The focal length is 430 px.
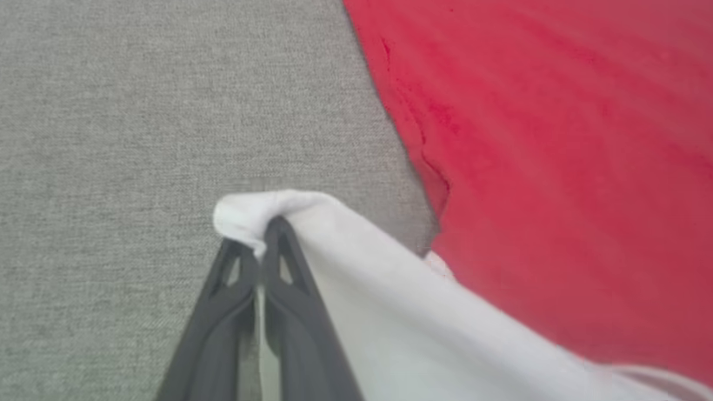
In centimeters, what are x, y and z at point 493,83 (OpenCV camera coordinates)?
(6.2, -5.4, 21.0)

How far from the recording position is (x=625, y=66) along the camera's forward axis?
238 millimetres

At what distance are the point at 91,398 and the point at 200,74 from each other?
5.30 inches

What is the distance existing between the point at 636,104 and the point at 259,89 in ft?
0.57

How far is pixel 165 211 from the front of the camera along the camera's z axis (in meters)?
0.14

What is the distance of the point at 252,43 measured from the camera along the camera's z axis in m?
0.20

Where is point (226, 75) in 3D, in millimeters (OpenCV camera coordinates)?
(-57, -56, 184)

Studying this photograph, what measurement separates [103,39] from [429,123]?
6.16 inches

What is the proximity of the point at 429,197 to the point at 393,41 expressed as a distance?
8.9 cm

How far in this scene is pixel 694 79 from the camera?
24.1 centimetres

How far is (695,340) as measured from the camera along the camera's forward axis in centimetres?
15.5

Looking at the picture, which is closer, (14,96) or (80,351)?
(80,351)

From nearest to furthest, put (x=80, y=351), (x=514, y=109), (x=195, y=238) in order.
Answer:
(x=80, y=351), (x=195, y=238), (x=514, y=109)

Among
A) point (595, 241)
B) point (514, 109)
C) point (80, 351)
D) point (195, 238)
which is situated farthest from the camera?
point (514, 109)

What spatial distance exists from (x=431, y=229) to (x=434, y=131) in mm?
44

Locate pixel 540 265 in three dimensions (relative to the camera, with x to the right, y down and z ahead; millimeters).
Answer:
(62, 22, 159)

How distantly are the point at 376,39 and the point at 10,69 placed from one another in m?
0.17

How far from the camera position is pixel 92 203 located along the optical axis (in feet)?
0.45

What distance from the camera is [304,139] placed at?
0.562 ft

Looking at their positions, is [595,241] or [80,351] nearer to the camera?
[80,351]

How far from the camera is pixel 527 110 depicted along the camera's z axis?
205mm

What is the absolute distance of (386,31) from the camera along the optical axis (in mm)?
218

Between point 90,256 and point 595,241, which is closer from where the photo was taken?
point 90,256
